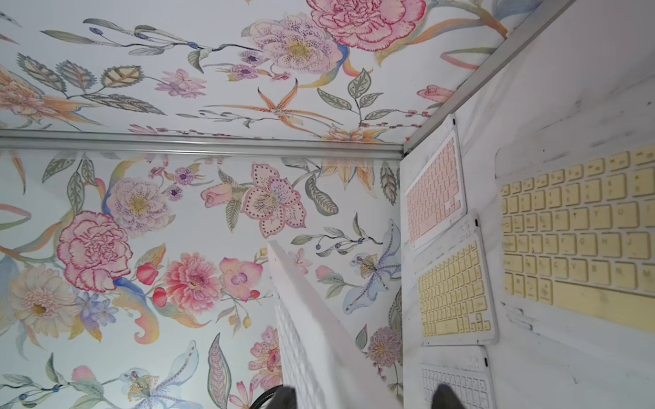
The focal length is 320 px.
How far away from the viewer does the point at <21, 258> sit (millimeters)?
748

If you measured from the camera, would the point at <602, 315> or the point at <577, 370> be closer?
point at <602, 315>

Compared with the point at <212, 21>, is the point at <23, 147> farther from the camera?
yes

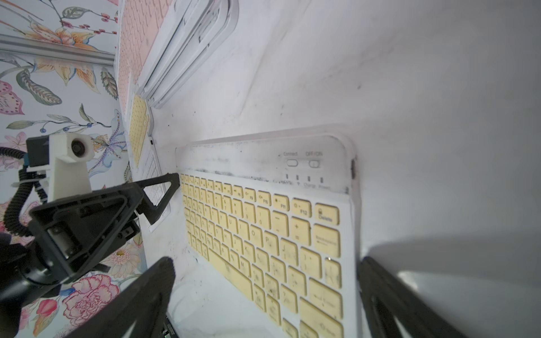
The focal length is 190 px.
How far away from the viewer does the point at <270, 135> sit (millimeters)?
132

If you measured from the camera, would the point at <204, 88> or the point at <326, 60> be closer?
point at <326, 60>

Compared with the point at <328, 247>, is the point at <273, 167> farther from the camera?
yes

